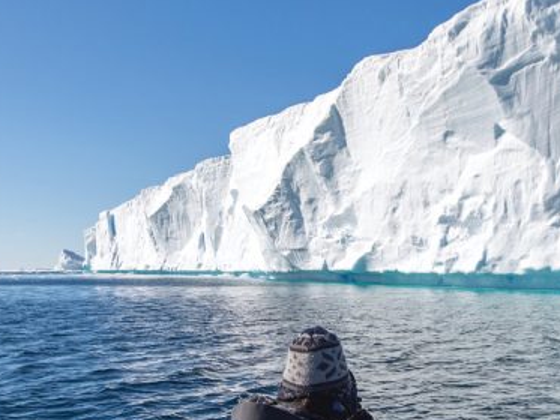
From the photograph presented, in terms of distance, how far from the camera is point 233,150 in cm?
5043

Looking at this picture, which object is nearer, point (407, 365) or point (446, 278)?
point (407, 365)

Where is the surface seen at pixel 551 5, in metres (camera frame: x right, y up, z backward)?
(12.71, 9.52, -29.92)

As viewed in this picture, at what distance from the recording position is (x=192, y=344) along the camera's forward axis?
15.6 metres

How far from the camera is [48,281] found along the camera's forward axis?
77878mm

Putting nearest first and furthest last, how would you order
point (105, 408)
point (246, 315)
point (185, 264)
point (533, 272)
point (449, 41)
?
point (105, 408) → point (246, 315) → point (533, 272) → point (449, 41) → point (185, 264)

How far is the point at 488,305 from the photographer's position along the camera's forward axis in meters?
24.2

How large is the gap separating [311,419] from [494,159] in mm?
30439

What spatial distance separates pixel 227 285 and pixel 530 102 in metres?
24.2

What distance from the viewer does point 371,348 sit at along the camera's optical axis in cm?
1341

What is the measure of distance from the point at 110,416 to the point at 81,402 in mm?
1207

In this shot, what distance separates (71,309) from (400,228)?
16.3 meters

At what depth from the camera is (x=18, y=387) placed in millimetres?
11308

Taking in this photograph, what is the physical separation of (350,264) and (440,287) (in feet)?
17.2

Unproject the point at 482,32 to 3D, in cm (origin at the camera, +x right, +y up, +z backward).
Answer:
(1002, 870, -3179)

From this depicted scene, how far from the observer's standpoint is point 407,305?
24.6 m

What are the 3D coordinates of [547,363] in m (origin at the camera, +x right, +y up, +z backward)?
(4.67, -2.67, -11.15)

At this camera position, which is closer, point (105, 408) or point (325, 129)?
point (105, 408)

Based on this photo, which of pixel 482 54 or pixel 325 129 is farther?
pixel 325 129

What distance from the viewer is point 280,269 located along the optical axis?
42078mm

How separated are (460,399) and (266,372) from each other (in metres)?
3.63

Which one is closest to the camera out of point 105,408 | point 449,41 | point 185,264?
point 105,408

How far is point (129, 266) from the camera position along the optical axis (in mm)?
76731
